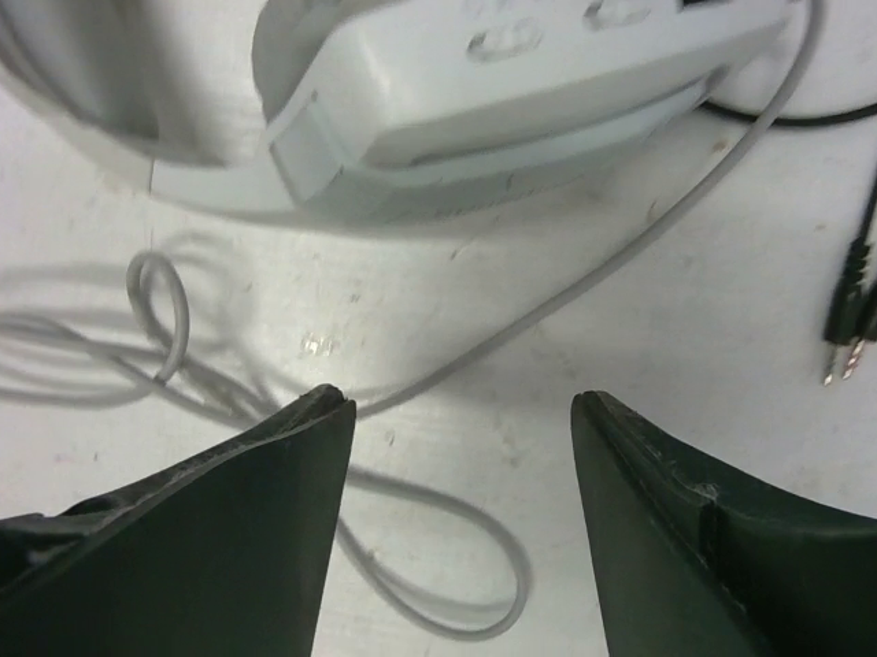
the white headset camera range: 11 centimetres
